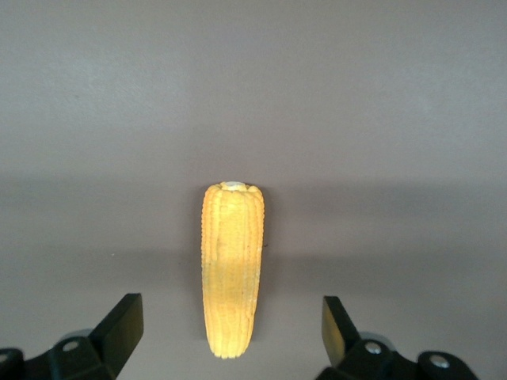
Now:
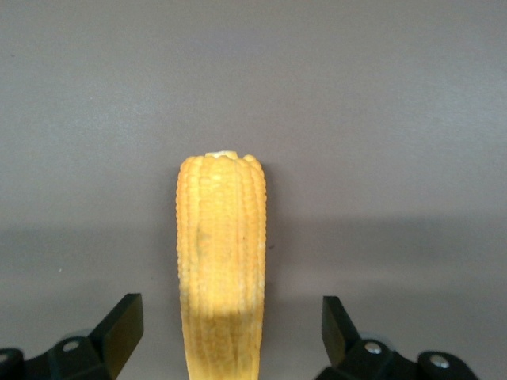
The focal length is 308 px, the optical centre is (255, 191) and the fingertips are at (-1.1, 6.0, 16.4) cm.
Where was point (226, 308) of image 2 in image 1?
[234, 289]
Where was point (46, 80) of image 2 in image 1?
[102, 118]
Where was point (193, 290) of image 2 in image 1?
[212, 277]
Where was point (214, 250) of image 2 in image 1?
[228, 253]
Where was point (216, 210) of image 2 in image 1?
[230, 228]
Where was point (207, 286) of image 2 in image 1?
[222, 276]
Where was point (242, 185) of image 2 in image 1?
[248, 212]
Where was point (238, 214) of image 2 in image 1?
[245, 231]
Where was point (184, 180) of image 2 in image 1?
[208, 205]
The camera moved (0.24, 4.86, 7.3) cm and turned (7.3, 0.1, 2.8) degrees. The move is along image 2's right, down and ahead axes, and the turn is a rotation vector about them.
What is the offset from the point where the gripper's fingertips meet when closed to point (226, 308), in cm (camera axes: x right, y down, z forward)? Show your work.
In image 1: (234, 289)
Lens distortion: small
With the camera's turn undone = (234, 289) rotated by (-7.3, -0.1, -2.8) degrees = (238, 335)
Disparity in y = 335 − 308 = 27 px
Pixels from centre = 335 − 191 = 144 px
Depth = (focal length × move down − pixels from centre × move ahead) / disparity = (308 × 4.86 − 144 × 7.3) / 27 = (1496.88 − 1051.2) / 27 = 445.68 / 27 = 16.5 cm
Right of the camera = (x − centre x) × depth / focal length = (226 − 255) × 16.5 / 308 = -1.6 cm
Down from the camera = (y − centre y) × depth / focal length = (308 − 191) × 16.5 / 308 = 6.3 cm
From the fingertips = (right, down, depth) − fingertips = (-1.6, 6.3, 16.5) − (-1.1, 6.0, 16.4) = (-0.5, 0.3, 0.1) cm
Would closing now pinch that exact spot? yes
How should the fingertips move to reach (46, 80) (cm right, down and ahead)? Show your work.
In image 1: (102, 118)
Lens distortion: small
With the camera's turn undone = (102, 118) rotated by (-7.3, -0.1, -2.8) degrees = (102, 166)
Disparity in y = 166 − 80 = 86 px
Pixels from centre = 166 − 191 = -25 px
Depth = (focal length × move down − pixels from centre × move ahead) / disparity = (308 × 4.86 − (-25) × 7.3) / 86 = (1496.88 − (-182.5)) / 86 = 1679.38 / 86 = 19.5 cm
Right of the camera ≈ -13.4 cm
Down from the camera ≈ -7.1 cm
From the fingertips = (right, down, depth) − fingertips = (-13.4, -7.1, 19.5) − (-1.1, 6.0, 16.4) = (-12.3, -13.1, 3.1) cm
Would closing now pinch that exact spot? no
